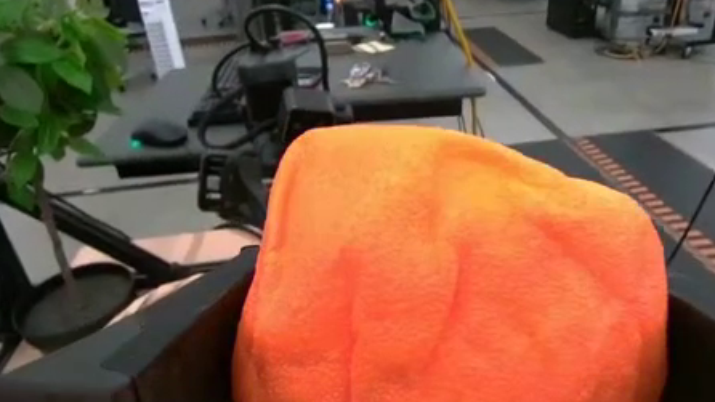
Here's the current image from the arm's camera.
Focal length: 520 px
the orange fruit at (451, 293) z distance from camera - 7.4 centimetres
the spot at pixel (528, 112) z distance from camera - 338.2 centimetres
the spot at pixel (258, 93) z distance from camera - 52.5 centimetres
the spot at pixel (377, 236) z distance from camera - 7.6 centimetres
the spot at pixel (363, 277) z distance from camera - 7.6 centimetres
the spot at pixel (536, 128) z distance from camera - 314.4 centimetres
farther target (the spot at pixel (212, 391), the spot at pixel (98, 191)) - the spot at pixel (98, 191)
